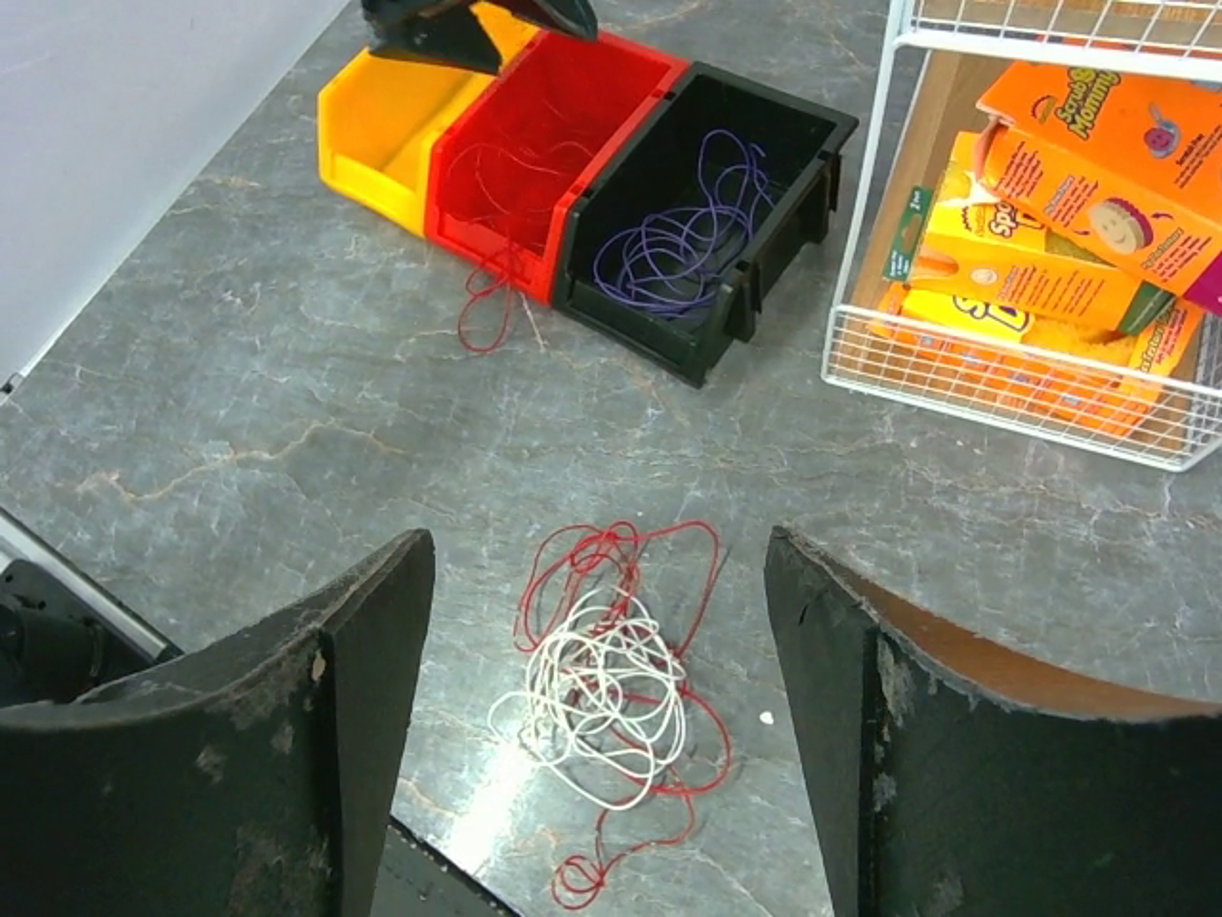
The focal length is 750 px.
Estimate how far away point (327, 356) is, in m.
0.550
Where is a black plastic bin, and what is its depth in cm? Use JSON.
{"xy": [799, 134], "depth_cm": 46.8}
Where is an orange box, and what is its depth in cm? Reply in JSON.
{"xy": [1104, 153], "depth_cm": 31.9}
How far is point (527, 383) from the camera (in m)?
0.506
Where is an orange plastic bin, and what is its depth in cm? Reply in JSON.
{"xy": [384, 109], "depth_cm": 58.7}
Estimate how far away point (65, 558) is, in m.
0.527
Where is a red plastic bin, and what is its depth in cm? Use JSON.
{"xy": [537, 138], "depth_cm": 56.5}
